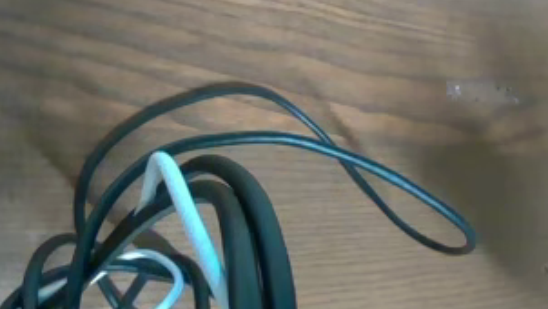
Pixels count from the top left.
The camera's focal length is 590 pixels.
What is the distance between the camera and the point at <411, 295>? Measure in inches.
15.0 in.
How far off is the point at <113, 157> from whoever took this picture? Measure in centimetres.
29.4 cm.
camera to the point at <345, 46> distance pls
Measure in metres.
0.386 m.
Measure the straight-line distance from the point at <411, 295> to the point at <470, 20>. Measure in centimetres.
21.9 cm.
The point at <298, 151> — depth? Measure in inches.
13.9 in.
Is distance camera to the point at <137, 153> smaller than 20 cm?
No.
